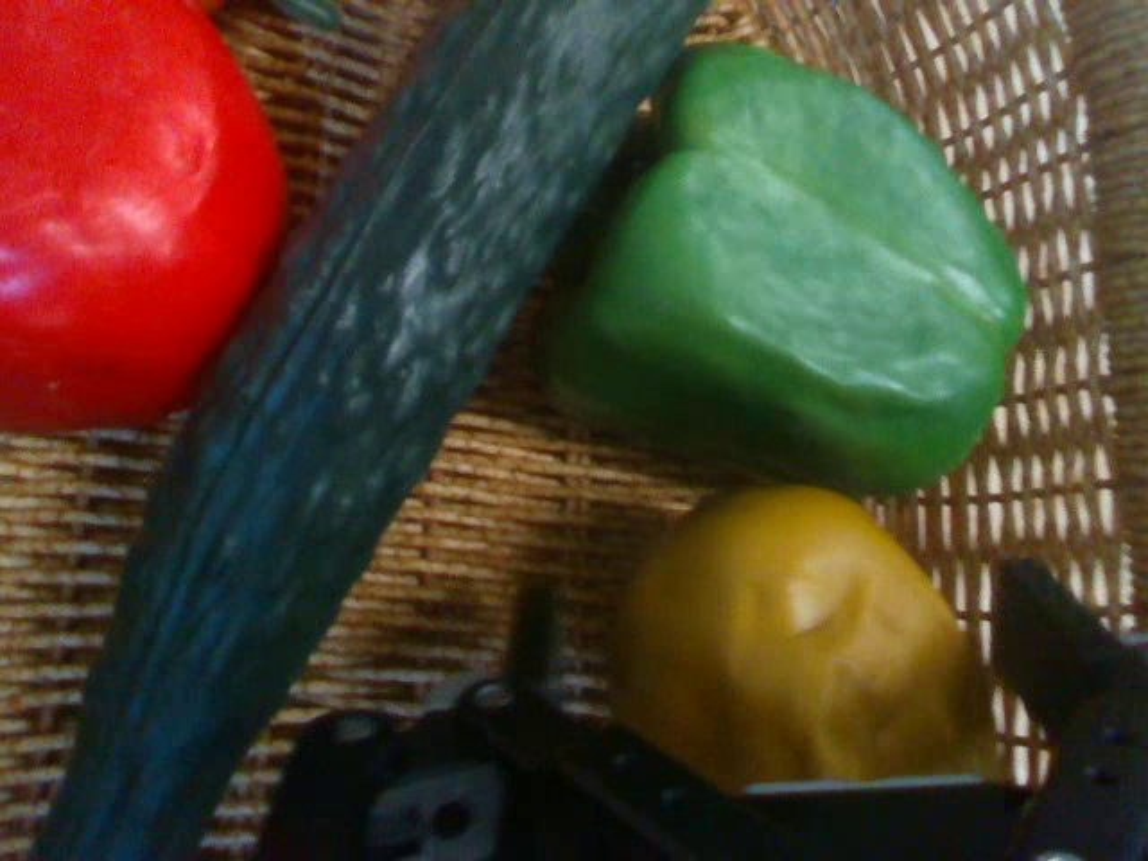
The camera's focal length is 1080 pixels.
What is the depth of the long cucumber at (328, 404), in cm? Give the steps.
Physical span ≈ 3.6 cm
Opposite edges: (231, 345), (427, 465)
Span in pixels = √((427 − 231)² + (465 − 345)²) = 230 px
Depth = focal length × physical span ÷ span in pixels = 1080 × 3.6 ÷ 230 = 16.9 cm
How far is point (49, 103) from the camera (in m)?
0.16
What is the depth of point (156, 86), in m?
0.17
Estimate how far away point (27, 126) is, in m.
0.16
